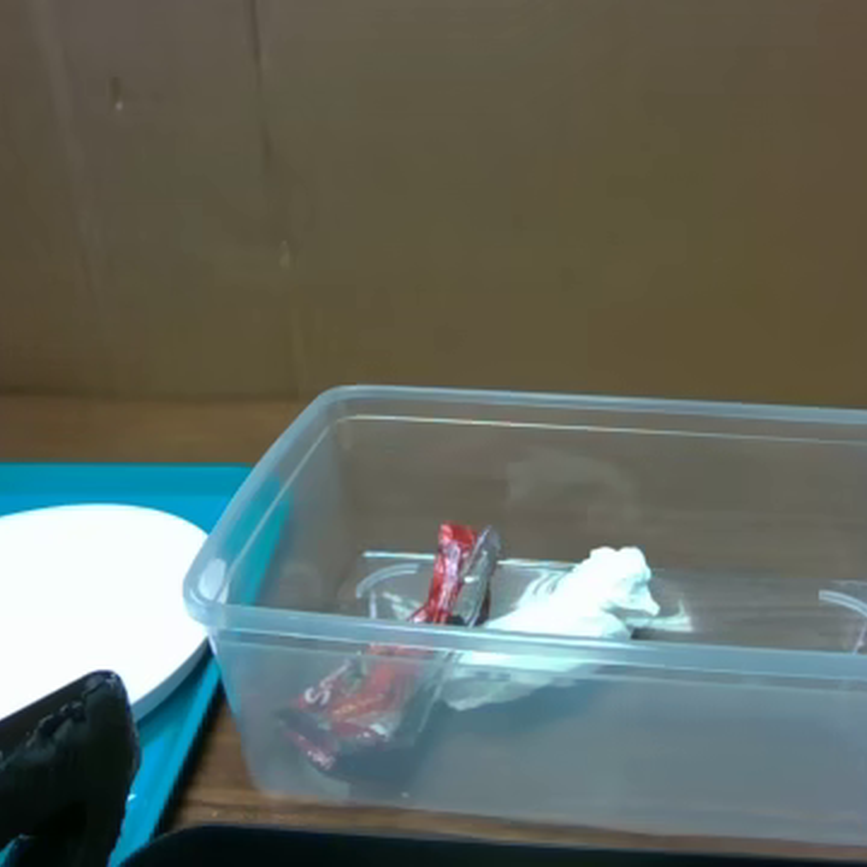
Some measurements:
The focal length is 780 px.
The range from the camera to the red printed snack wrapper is 0.271 m.
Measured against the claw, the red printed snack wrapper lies left.
